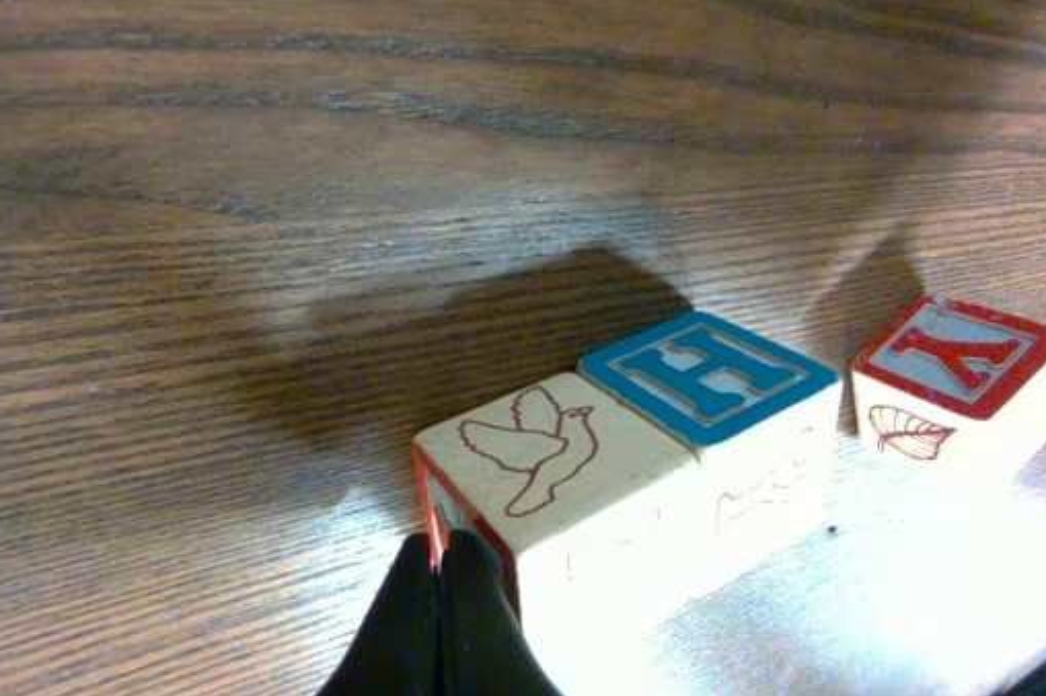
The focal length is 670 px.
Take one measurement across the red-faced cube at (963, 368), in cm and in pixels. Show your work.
Real size ~ 4.0 cm
Opposite edges: (936, 469), (981, 307)
Size in the image = sqrt((981 - 936)**2 + (469 - 307)**2) = 168 px
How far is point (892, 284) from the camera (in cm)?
15.5
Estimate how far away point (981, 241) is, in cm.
16.8
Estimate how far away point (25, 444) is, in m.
0.078
